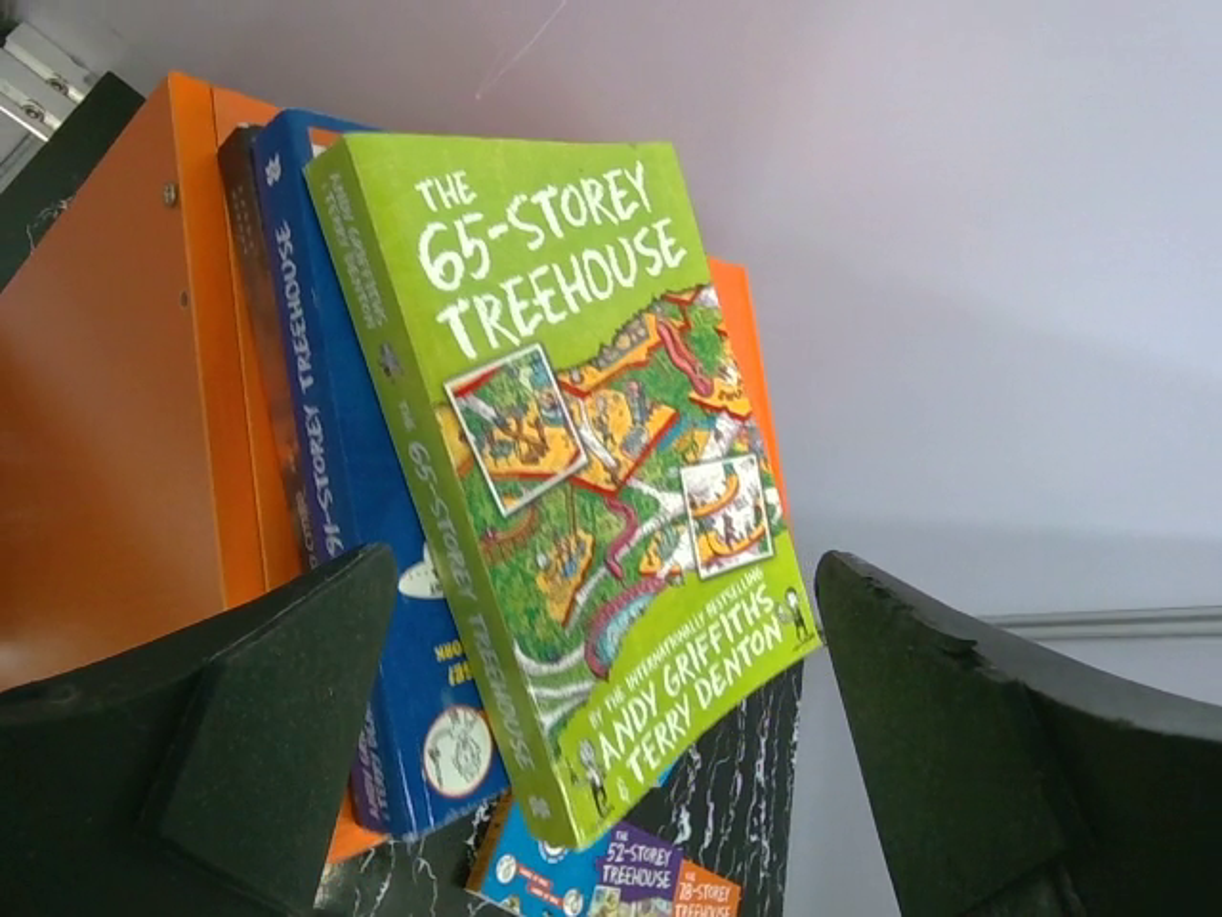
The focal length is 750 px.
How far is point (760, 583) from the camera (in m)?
0.27
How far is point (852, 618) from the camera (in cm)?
12.7
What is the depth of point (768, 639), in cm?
26.9
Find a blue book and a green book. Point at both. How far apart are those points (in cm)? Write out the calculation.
Blue book: at (426, 765), depth: about 19.6 cm
Green book: at (527, 291), depth: about 21.7 cm
Difference across the image: about 13.2 cm
Depth difference = 21.7 - 19.6 = 2.1 cm
Total distance = sqrt(difference across the image^2 + depth difference^2) = sqrt(13.2^2 + 2.1^2) = 13.4 cm
